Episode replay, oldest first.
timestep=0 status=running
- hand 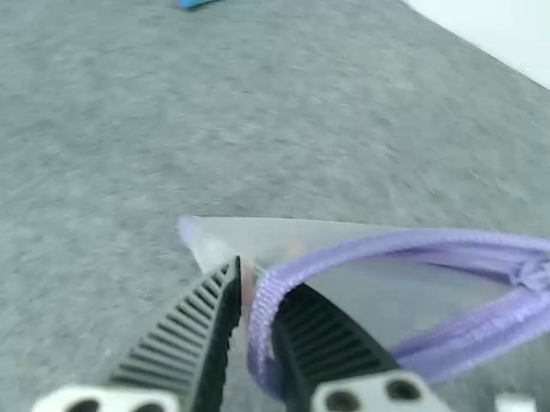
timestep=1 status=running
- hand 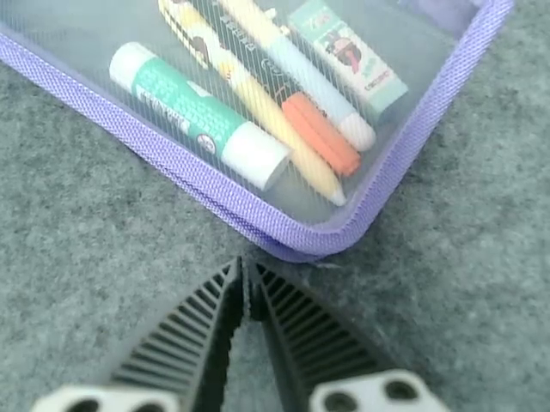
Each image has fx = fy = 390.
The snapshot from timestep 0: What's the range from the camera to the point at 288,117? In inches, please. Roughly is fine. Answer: 14 inches.
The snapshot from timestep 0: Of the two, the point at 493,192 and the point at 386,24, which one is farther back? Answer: The point at 386,24.
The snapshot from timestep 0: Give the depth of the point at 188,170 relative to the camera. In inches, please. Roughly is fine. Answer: 13 inches.
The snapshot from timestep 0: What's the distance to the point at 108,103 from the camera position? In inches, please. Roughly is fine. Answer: 13 inches.
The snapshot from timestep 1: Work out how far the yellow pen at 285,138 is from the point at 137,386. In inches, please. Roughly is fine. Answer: 5 inches.
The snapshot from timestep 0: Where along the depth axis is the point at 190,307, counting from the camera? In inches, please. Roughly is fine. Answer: 4 inches.
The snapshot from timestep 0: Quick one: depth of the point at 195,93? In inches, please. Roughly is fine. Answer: 14 inches.
